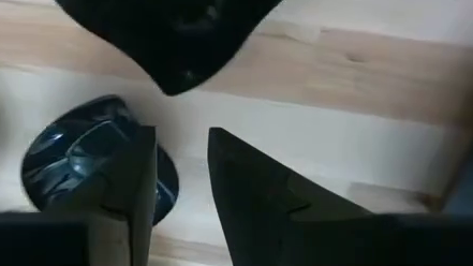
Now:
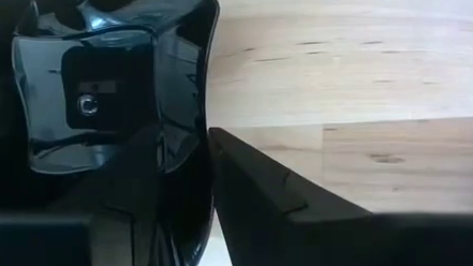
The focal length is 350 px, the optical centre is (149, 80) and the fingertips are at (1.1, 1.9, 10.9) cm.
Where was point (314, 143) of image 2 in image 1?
[310, 38]
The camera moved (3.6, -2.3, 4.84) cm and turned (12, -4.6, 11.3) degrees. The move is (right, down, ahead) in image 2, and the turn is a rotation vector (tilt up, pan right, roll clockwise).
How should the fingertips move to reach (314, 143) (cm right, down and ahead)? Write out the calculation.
In image 1: (310, 38)
Lens distortion: small
With the camera's turn undone = (310, 38) rotated by (-12, 4.6, -11.3) degrees = (338, 76)
Shift in y = 76 - 143 = -67 px
Pixels from centre = 76 - 80 = -4 px
Depth = (focal length * move down - pixels from centre * move ahead) / shift = (350 * (-2.3) - (-4) * 4.84) / (-67) = (-805 - (-19.36)) / (-67) = -785.64 / (-67) = 11.7 cm
Right of the camera = (x - centre x) * depth / focal length = (314 - 149) * 11.7 / 350 = 5.5 cm
Down from the camera = (y - centre y) * depth / focal length = (143 - 80) * 11.7 / 350 = 2.1 cm
Offset = (right, down, depth) - fingertips = (5.5, 2.1, 11.7) - (1.1, 1.9, 10.9) = (4.4, 0.2, 0.8) cm
Between the fingers? maybe
